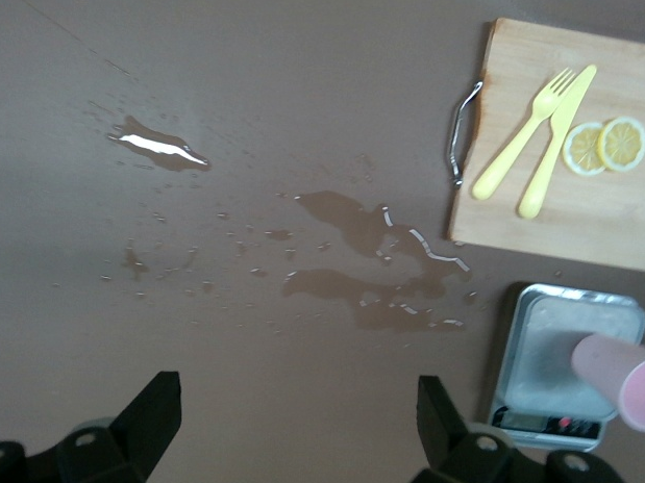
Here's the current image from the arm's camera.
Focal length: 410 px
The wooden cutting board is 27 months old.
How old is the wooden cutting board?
The wooden cutting board is 27 months old.
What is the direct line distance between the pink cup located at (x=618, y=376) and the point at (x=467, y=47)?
36.8 cm
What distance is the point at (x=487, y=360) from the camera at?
49.6 cm
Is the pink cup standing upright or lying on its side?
The pink cup is lying on its side.
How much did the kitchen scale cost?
I can't tell what the scale cost from the photo.
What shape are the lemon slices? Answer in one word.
Round
